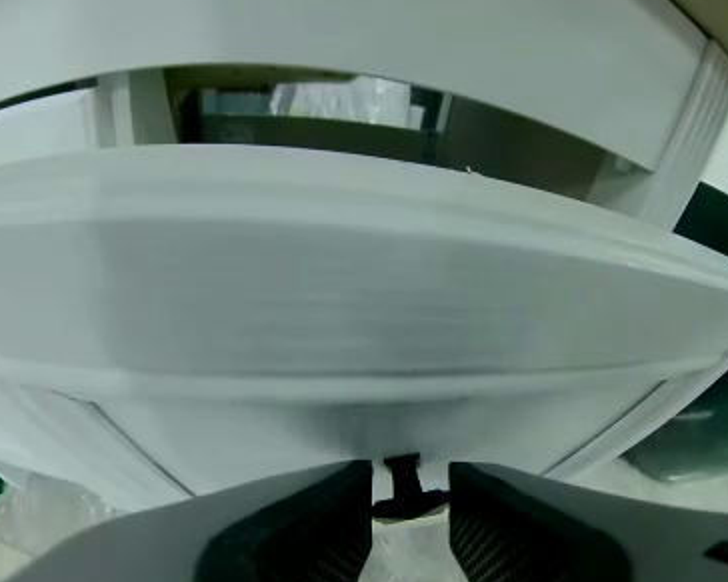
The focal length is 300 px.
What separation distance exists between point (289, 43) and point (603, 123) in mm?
151

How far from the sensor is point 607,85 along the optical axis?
0.105 meters

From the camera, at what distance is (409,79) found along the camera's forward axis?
11.0 cm

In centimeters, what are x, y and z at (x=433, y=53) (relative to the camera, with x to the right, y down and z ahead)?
(2.5, -9.6, 10.3)

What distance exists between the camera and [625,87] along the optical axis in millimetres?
104

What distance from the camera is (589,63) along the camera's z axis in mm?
100

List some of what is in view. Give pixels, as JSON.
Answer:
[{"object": "small dark handle", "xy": [405, 489]}, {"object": "drawer", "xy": [307, 291]}]

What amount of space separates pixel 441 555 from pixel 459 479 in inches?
23.09

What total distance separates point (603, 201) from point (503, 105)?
12.2 centimetres

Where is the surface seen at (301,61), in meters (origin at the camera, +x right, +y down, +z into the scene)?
(-0.026, -0.089, 0.104)

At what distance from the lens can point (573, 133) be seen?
121 mm

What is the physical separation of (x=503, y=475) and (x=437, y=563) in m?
0.594

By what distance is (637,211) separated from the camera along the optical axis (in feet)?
0.487

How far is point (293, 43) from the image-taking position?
3.90 inches

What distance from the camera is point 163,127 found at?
0.144m
